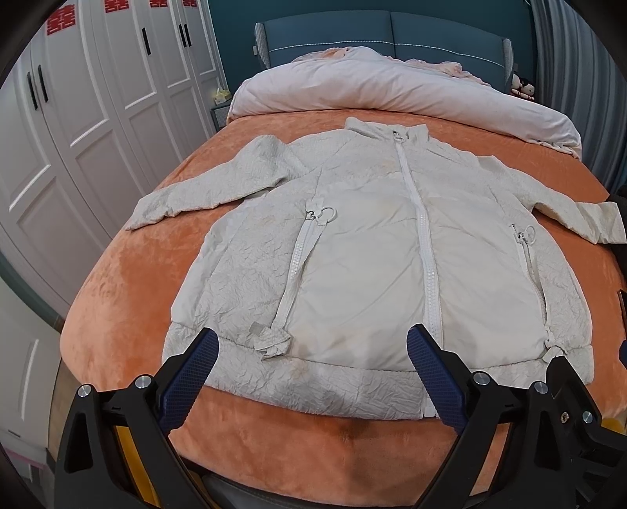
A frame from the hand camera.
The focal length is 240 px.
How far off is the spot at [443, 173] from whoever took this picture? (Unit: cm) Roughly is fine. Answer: 41 cm
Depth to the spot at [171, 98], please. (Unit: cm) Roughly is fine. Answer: 110 cm
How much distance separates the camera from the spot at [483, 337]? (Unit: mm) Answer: 183 mm
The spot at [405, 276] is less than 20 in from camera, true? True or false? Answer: true
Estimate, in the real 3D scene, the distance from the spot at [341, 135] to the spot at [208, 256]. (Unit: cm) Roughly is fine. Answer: 44 cm
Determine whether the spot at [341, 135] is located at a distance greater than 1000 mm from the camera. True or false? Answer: false
